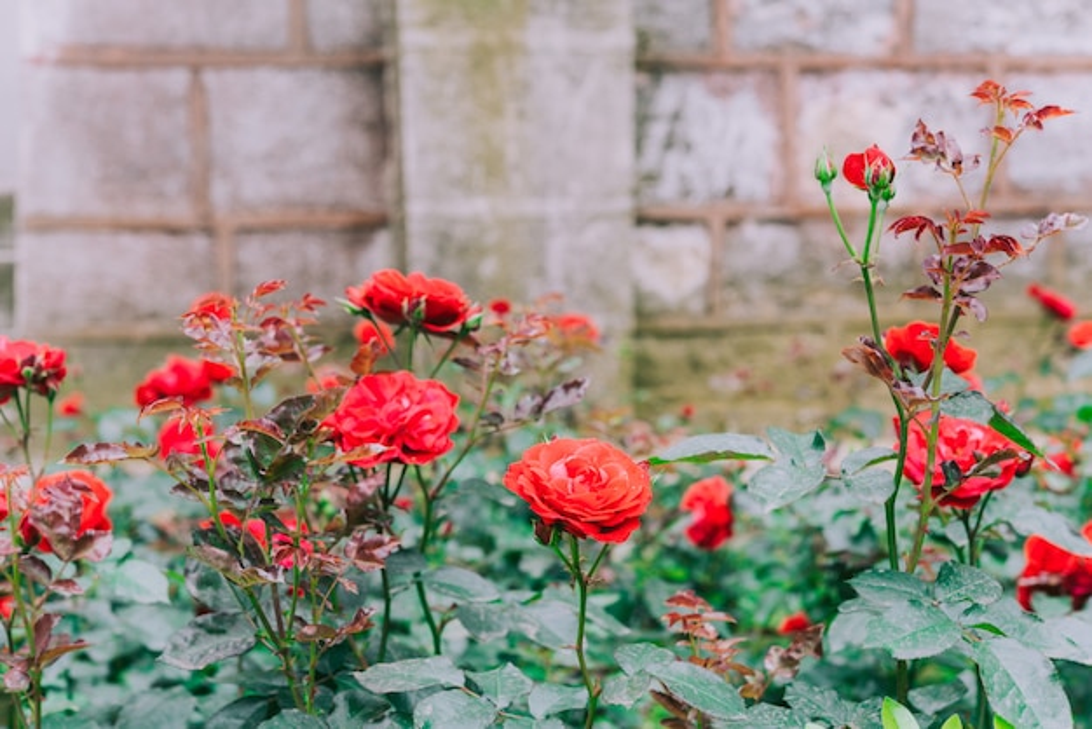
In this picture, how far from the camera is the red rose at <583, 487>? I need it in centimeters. 82.5cm, roughly.
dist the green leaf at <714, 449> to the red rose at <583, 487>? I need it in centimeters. Somewhere around 9.4cm.
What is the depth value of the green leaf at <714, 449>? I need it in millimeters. Maybe 879mm.
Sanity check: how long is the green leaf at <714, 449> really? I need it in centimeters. I'd guess 6.7cm.
